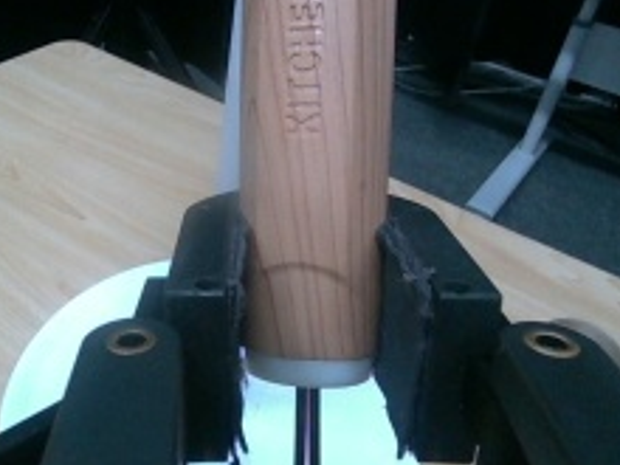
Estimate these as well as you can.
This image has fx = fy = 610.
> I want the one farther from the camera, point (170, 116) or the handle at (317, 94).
point (170, 116)
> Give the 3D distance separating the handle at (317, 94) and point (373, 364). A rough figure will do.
4 cm
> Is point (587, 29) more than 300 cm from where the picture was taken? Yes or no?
no
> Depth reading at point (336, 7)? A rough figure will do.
9 cm
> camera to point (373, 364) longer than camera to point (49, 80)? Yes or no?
no
